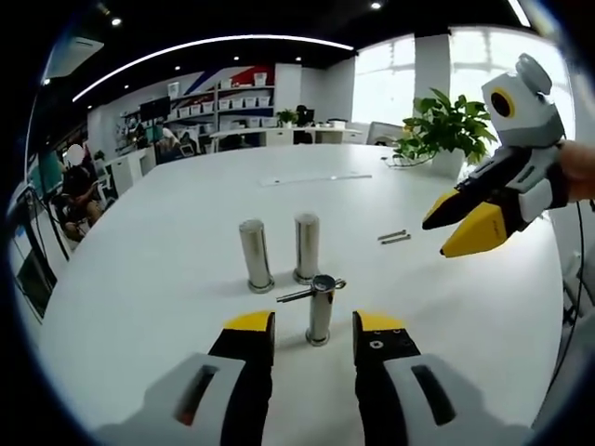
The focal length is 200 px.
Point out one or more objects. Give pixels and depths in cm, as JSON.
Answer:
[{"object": "office shelves", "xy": [232, 97], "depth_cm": 404.3}]

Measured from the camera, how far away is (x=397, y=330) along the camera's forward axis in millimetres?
82

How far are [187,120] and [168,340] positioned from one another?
18.219 feet

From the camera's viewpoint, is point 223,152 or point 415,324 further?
point 223,152

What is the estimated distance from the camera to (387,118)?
3.04 meters

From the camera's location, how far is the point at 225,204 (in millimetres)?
332

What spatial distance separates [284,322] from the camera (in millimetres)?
146

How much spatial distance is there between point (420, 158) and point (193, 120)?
209.24 inches

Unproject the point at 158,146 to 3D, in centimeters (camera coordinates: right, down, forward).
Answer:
(-312.8, -166.0, 294.5)

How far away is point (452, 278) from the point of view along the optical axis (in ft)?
0.60

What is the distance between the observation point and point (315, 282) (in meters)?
0.10

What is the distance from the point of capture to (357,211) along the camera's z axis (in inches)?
12.74

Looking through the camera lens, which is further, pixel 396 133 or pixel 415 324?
pixel 396 133

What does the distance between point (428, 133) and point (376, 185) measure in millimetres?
421

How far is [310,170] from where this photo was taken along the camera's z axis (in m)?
0.54

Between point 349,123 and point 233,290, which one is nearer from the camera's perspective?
point 233,290

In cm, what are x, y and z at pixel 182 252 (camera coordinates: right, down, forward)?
(-16.1, 3.3, 21.3)

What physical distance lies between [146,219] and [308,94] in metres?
5.99
